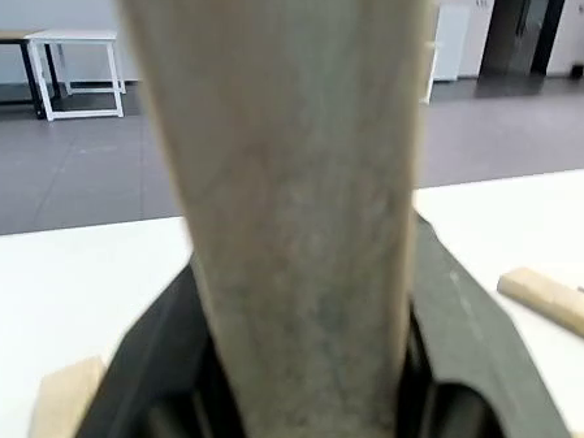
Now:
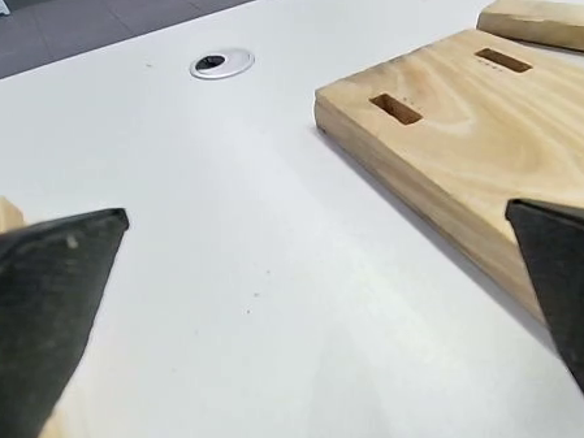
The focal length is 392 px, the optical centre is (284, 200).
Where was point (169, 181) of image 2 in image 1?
hidden
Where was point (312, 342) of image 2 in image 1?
out of view
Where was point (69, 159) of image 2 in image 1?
[142, 308]
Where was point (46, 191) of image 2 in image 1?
[117, 334]
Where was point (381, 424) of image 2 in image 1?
out of view
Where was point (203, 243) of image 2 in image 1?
hidden
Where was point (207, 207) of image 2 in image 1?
hidden
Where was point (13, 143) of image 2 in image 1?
[105, 280]
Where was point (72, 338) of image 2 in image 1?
on the gripper
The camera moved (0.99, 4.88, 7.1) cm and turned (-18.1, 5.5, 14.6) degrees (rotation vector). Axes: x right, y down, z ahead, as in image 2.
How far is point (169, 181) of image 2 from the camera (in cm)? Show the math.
In image 1: hidden, so can't triangulate
Depth by eye ≈ 25.8 cm
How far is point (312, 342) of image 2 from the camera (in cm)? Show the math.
In image 1: out of view, so can't triangulate
Depth by eye ≈ 16.8 cm
